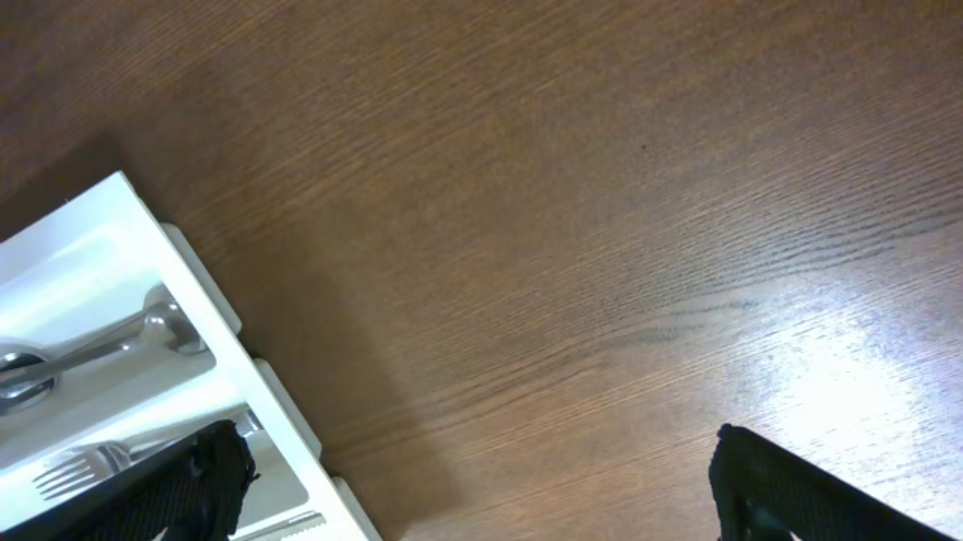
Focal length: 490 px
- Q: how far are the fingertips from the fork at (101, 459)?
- roughly 0.371 m
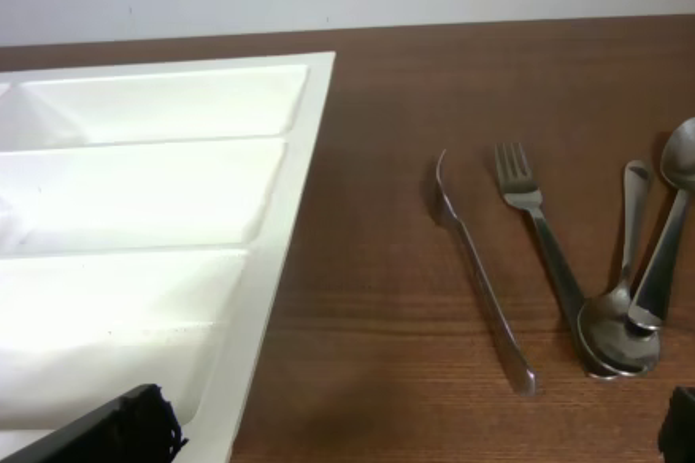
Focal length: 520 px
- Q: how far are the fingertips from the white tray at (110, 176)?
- roughly 0.351 m
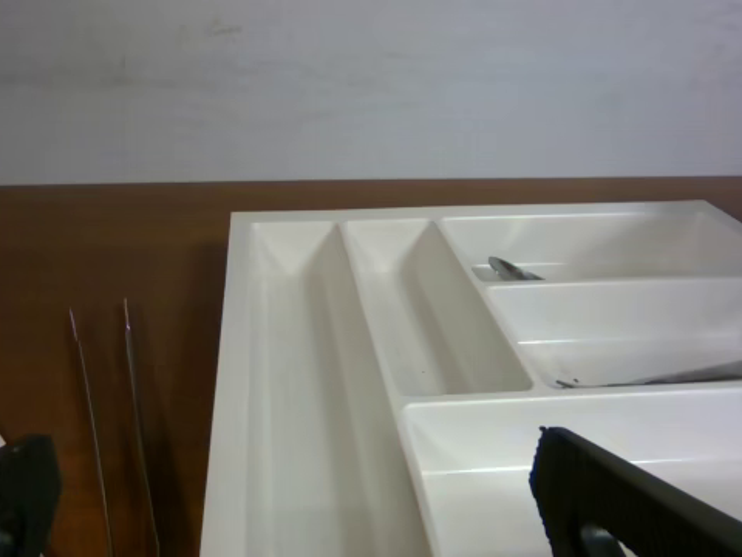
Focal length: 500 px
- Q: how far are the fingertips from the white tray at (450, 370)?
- roughly 0.266 m
